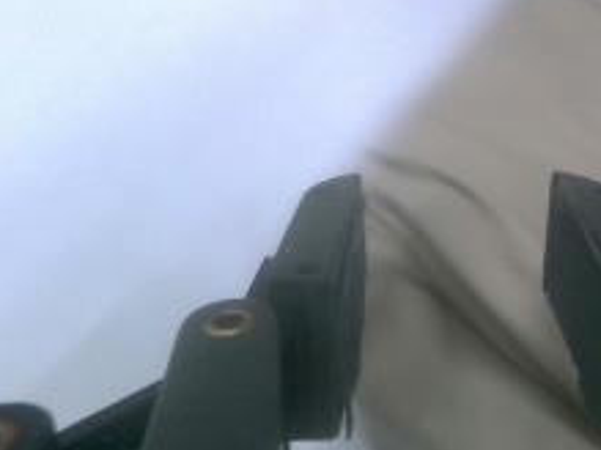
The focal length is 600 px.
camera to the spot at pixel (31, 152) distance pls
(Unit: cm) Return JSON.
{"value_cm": 18.6}
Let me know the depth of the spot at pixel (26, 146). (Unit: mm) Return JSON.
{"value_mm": 187}
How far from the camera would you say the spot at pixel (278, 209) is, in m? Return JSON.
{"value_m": 0.172}
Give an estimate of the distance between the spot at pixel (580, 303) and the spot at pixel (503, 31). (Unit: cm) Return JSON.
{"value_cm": 15.0}
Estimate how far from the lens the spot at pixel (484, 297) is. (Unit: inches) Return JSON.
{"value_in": 6.0}
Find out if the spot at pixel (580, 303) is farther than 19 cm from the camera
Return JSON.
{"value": false}
